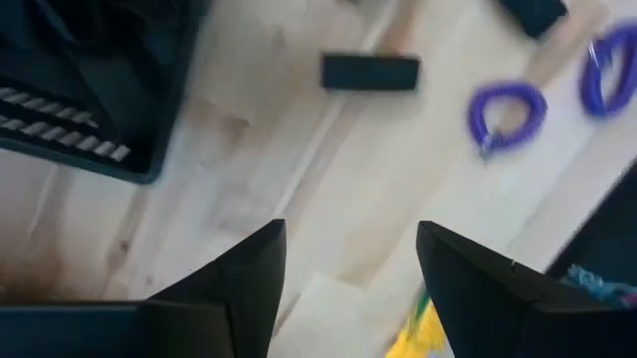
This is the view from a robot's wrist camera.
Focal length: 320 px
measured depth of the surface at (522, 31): 20.0cm
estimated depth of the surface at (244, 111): 18.9cm
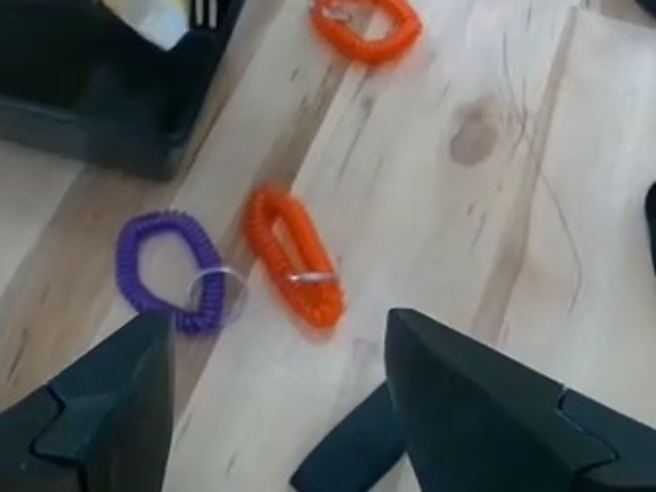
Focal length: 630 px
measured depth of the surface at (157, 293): 24.6cm
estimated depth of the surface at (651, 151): 30.5cm
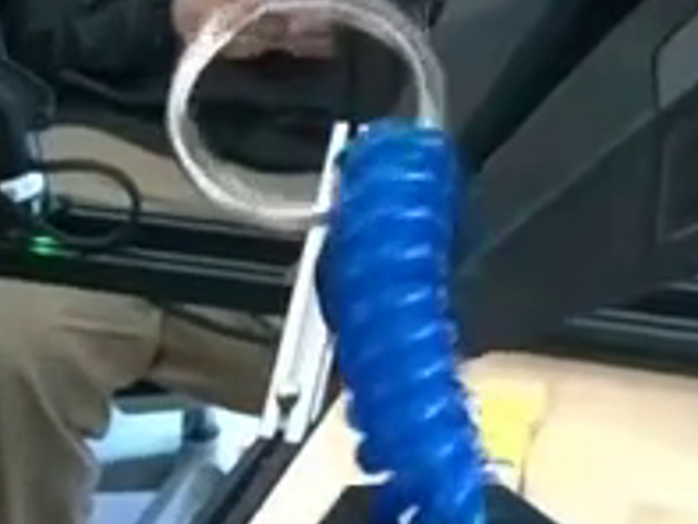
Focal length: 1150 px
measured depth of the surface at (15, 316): 111.3cm
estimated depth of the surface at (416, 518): 9.3cm
